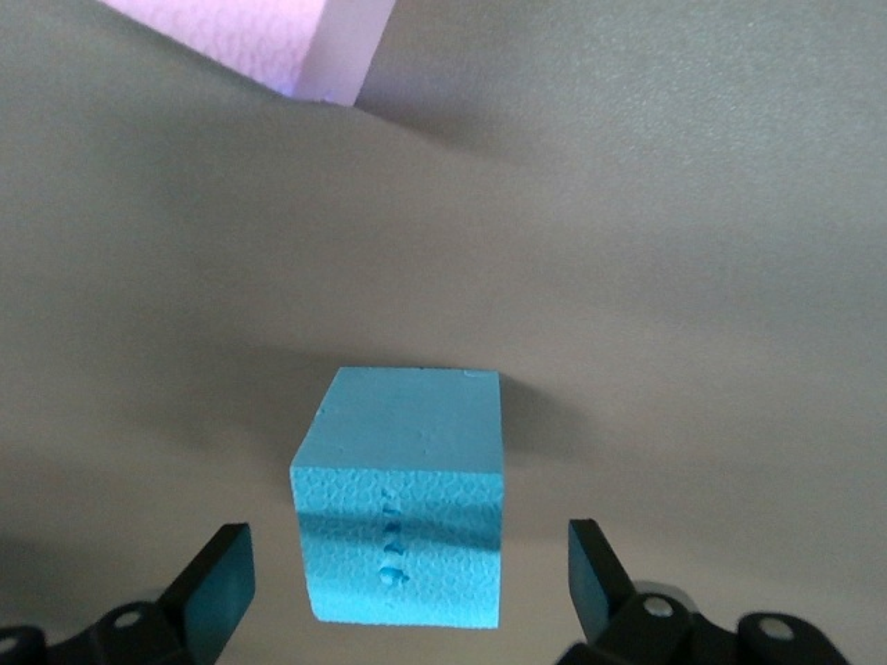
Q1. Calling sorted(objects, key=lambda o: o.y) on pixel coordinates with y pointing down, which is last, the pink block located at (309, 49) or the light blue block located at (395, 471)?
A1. The light blue block.

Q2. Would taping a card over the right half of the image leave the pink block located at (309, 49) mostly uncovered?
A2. Yes.

